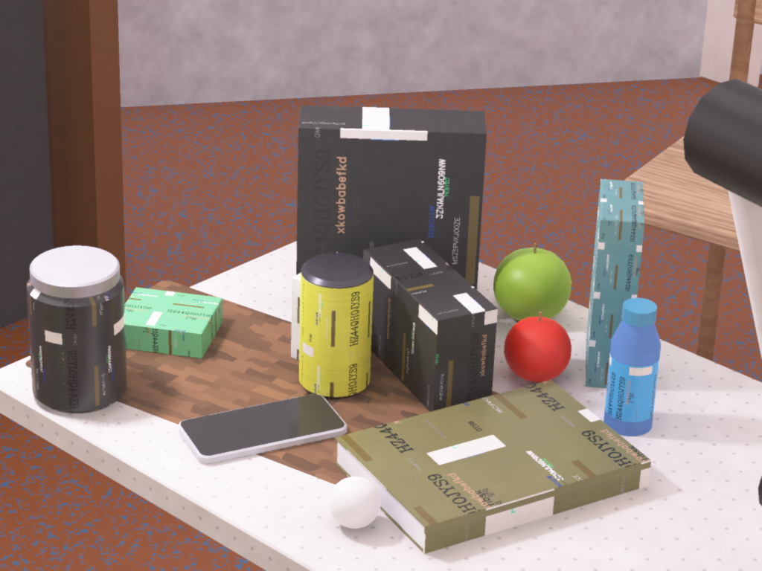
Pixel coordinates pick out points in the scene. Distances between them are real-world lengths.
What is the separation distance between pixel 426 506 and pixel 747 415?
36.5cm

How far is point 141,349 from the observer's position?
1933mm

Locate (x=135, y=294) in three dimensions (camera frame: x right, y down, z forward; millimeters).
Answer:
(-240, 8, 1978)

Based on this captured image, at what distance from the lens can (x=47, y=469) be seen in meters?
3.040

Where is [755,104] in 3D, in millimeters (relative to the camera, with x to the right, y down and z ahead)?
(233, -113, 1259)

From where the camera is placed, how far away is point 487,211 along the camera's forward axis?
3898 millimetres

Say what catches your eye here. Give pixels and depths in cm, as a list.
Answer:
- can [335, 325]: 182.6 cm

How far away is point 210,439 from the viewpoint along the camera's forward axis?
1.781 meters

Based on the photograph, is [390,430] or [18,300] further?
[18,300]

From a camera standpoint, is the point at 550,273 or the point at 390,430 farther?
the point at 550,273

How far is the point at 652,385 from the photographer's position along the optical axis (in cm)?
180.9

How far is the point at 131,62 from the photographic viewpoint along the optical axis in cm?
426.0

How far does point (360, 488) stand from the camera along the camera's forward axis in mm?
1661

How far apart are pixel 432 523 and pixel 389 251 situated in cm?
35.7

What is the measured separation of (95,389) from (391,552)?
13.15 inches

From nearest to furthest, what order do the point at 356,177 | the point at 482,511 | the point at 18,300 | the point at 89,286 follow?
the point at 482,511 < the point at 89,286 < the point at 356,177 < the point at 18,300

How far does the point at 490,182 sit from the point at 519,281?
2058 mm

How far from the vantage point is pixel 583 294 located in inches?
141.93
